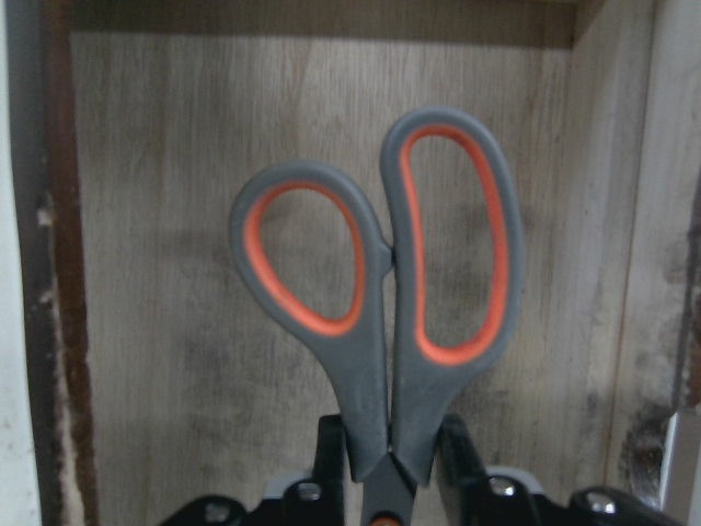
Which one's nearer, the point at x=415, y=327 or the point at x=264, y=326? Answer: The point at x=415, y=327.
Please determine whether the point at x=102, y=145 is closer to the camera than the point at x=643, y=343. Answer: Nope.
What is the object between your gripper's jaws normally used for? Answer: Cutting things such as paper
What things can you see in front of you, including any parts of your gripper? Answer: Scissors, a wooden compartment, black gripper jaws
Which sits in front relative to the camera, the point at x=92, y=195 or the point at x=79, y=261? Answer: The point at x=79, y=261.
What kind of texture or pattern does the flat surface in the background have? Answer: Wood grain with dark smudges
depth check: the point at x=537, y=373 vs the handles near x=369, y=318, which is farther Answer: The point at x=537, y=373.
